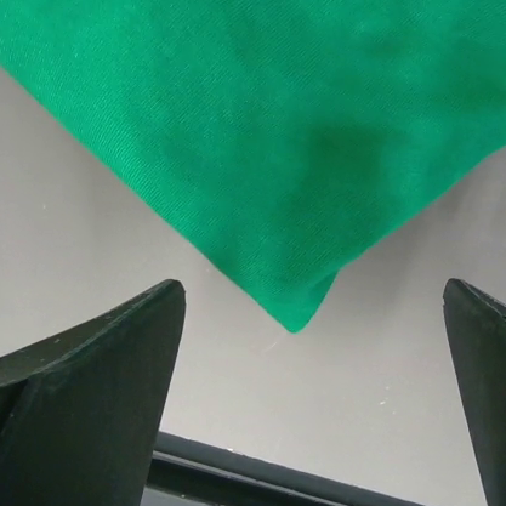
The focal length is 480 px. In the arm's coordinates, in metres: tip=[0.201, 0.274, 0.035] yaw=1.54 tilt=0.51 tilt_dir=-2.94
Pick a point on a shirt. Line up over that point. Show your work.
Shirt: at (302, 148)
Going straight down, the gripper lands at: (313, 289)
Error right in the image ~ -0.002 m
Error up in the image ~ 0.046 m
Image right, in the arm's axes = (cos(yaw), sin(yaw)) = (cos(1.54), sin(1.54)) = (0.031, 1.000)
Image up, in the arm's axes = (-sin(yaw), cos(yaw)) = (-1.000, 0.031)
Move = error right * image right + error up * image up = -0.002 * (0.031, 1.000) + 0.046 * (-1.000, 0.031) = (-0.046, -0.001) m
Goal = tip + move = (0.201, 0.274) + (-0.046, -0.001) = (0.155, 0.273) m
Length of the move = sqrt((-0.046)**2 + (-0.001)**2) = 0.046 m
Lined up before moving (within 0.02 m)? 0.046 >= 0.02, so no
